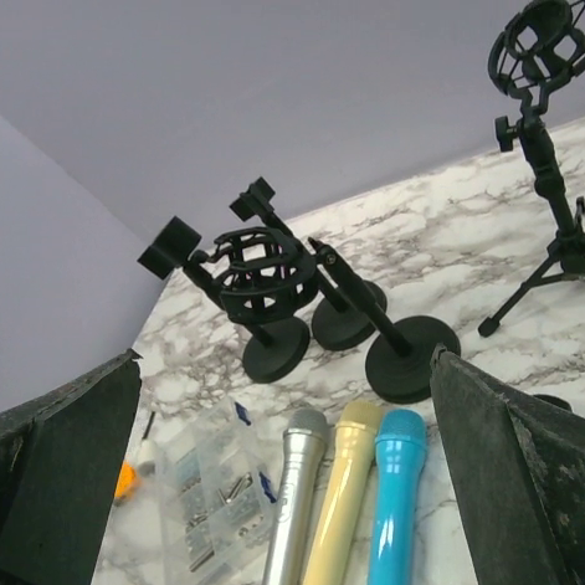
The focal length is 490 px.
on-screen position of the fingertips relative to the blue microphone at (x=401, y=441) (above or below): above
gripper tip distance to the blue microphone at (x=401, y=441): 32.4 centimetres
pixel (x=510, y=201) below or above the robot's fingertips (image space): above
